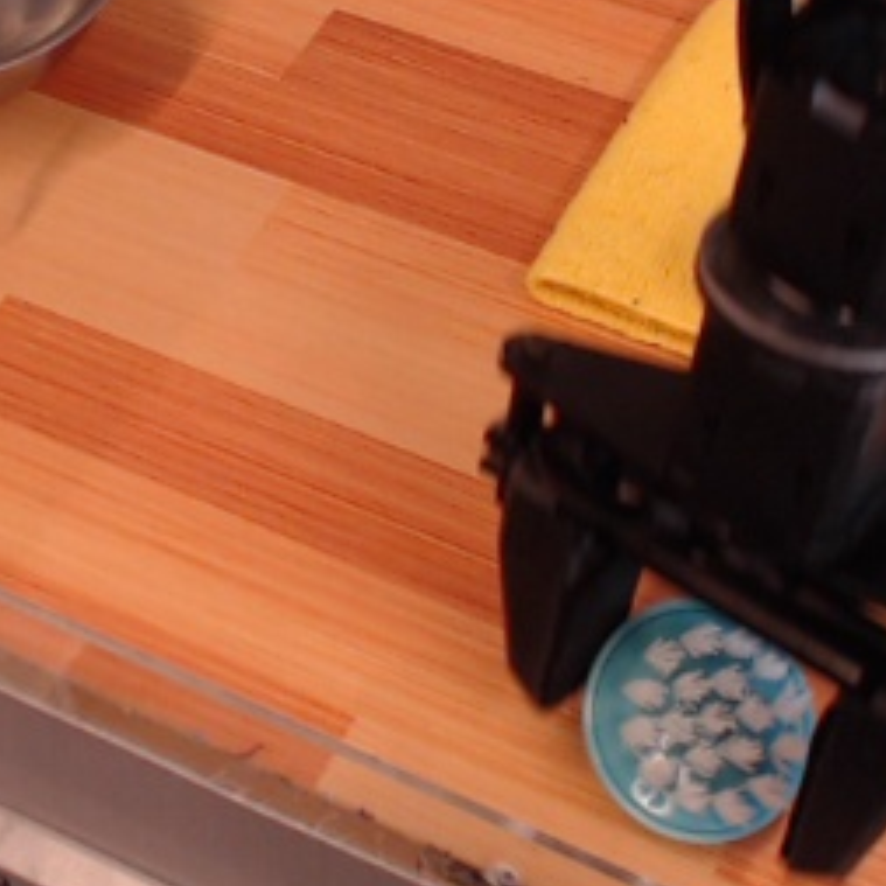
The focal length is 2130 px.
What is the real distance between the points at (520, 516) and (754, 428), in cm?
5.4
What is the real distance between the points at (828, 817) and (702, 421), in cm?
7.1
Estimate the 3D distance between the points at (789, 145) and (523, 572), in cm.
10.5
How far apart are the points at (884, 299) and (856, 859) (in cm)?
10.7
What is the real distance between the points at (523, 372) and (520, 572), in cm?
3.7
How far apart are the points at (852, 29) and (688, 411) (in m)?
0.066
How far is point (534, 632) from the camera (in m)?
0.371
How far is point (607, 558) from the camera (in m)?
0.369
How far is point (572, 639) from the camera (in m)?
0.374
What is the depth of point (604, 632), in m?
0.387
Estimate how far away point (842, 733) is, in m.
0.330
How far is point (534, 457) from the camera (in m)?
0.359
